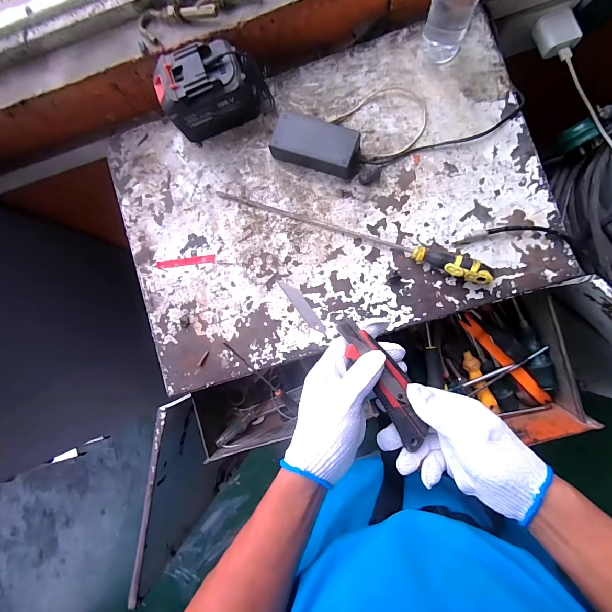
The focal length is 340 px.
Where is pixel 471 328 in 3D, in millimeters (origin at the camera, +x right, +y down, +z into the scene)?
(263, 36, 536)

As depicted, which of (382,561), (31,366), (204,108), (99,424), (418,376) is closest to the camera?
(382,561)

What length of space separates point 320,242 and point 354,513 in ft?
1.13

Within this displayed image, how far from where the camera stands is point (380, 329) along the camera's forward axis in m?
0.37

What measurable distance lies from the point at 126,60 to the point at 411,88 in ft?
1.25

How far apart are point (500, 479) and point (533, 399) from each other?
0.33 metres

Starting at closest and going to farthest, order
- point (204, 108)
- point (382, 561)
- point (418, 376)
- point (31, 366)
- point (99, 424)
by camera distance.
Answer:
point (382, 561) < point (204, 108) < point (418, 376) < point (31, 366) < point (99, 424)

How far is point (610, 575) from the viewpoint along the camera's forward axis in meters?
0.27

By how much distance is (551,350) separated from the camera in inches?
20.16

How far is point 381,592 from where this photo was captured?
0.26 metres

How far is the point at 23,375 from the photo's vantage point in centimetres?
66.2

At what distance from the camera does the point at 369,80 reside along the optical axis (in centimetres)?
48.0

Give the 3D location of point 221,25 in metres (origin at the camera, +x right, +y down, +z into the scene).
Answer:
(-0.109, -0.359, 0.432)

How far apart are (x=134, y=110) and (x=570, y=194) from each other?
2.476ft

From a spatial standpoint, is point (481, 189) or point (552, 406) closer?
point (481, 189)

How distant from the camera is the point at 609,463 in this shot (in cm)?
136.3

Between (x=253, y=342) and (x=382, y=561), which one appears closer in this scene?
(x=382, y=561)

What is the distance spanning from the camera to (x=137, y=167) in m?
0.51

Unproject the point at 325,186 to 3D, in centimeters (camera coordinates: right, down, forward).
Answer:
(2.7, -16.8, 47.6)

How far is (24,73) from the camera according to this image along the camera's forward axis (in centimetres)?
44.9

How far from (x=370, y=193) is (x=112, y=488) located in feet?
5.11

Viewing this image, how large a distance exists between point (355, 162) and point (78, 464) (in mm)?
1614
